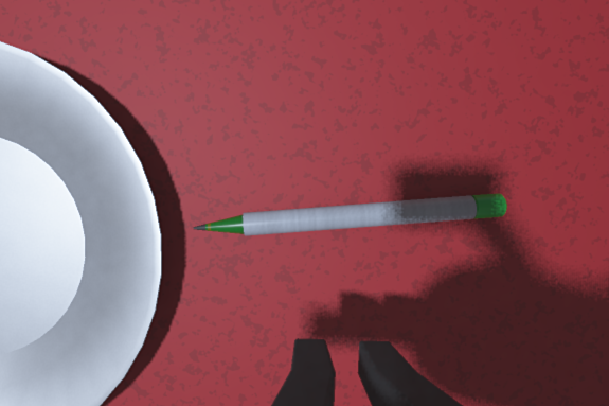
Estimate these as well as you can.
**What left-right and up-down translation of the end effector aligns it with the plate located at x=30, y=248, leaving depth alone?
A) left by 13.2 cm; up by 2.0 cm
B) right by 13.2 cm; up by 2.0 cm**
A) left by 13.2 cm; up by 2.0 cm

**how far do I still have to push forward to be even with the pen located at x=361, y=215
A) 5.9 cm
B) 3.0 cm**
A) 5.9 cm

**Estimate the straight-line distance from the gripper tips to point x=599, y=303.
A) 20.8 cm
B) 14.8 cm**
B) 14.8 cm

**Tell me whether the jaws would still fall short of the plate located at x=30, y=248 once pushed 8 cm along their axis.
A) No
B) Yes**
A) No

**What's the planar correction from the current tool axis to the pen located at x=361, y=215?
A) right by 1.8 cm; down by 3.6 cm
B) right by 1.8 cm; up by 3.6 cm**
B) right by 1.8 cm; up by 3.6 cm

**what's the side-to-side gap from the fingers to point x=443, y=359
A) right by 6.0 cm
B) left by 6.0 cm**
A) right by 6.0 cm

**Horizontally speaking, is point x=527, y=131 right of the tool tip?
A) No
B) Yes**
B) Yes

